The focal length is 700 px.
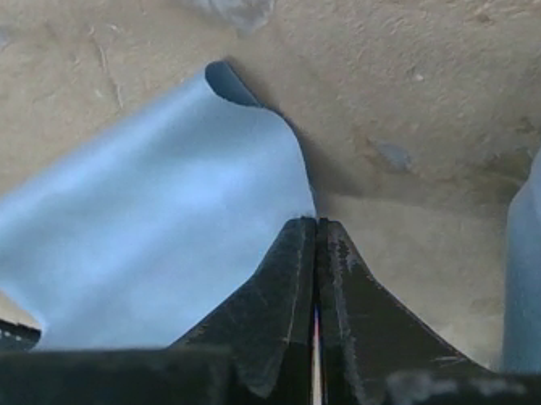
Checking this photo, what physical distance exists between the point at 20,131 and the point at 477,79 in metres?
0.12

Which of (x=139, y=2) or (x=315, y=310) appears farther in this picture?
(x=139, y=2)

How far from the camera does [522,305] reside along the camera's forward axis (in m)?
0.12

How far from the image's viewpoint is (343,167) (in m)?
0.16

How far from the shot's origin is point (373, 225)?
164 millimetres

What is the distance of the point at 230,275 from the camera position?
18.8 cm

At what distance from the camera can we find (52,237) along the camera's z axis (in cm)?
20.7

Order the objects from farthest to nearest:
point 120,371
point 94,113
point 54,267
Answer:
1. point 54,267
2. point 94,113
3. point 120,371

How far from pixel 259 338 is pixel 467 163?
74mm

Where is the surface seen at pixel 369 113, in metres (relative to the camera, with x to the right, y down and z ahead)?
(0.020, -0.018, 0.143)

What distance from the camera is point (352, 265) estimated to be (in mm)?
113

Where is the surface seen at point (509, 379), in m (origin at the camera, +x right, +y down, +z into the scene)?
(0.012, 0.009, 0.034)

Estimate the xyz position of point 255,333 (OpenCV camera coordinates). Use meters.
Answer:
(-0.002, 0.016, 0.087)

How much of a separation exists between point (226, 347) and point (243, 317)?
0.035ft

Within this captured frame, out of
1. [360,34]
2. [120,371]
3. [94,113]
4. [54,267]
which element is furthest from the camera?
[54,267]

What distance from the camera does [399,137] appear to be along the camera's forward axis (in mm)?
144

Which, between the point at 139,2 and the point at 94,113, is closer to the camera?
the point at 139,2

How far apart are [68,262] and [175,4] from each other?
100 mm

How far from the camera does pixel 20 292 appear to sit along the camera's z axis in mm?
235

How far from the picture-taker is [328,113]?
0.15m

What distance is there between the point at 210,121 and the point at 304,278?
2.31 inches

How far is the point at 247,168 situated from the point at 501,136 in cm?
5.7

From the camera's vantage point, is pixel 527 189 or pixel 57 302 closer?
pixel 527 189
